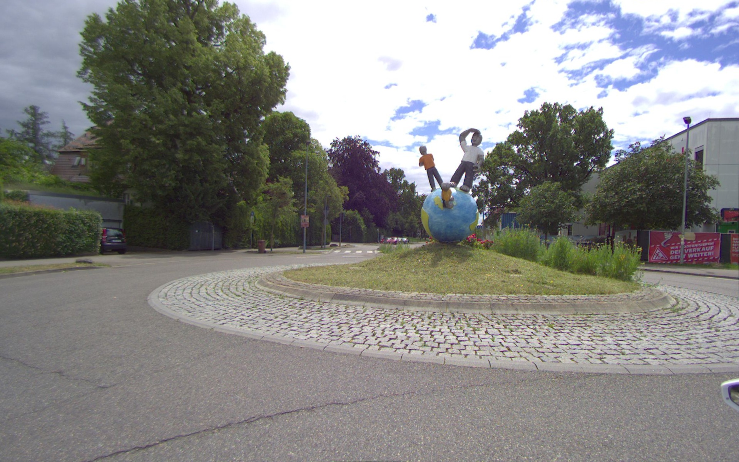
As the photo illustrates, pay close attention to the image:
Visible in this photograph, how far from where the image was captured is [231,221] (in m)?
29.8

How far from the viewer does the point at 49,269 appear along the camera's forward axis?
13652 mm

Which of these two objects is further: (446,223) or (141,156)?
(141,156)

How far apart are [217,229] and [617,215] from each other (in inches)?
1129

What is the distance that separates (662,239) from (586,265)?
50.5ft

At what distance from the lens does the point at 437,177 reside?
41.1 feet

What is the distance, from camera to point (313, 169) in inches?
1817

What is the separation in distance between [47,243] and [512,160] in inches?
1675

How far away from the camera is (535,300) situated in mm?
6815

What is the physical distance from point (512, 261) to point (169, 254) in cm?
1853

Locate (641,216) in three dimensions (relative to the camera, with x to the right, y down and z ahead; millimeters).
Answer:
(16534, -1046, 23279)

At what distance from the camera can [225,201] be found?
97.3 ft

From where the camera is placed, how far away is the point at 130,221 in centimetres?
2638

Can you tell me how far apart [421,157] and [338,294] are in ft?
21.5

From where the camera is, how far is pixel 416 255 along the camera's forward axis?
10.7 meters

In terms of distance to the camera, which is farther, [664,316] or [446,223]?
[446,223]

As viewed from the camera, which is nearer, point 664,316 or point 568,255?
point 664,316

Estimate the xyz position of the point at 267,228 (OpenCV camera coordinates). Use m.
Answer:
(-9.99, -0.54, 36.16)

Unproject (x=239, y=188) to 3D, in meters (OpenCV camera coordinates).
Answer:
(-10.59, -3.52, 30.26)

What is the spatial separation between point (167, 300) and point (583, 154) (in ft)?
163

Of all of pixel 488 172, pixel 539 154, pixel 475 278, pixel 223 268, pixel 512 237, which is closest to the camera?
pixel 475 278

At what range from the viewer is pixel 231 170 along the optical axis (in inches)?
1202

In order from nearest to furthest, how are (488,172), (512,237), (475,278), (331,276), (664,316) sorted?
(664,316)
(475,278)
(331,276)
(512,237)
(488,172)
